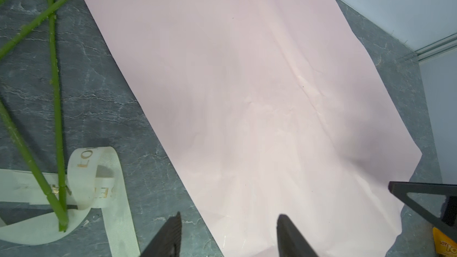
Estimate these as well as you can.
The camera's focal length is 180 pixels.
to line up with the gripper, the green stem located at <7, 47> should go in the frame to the right.
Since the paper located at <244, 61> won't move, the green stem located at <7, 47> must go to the right in the image to meet it.
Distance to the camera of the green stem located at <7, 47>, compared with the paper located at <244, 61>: closer.
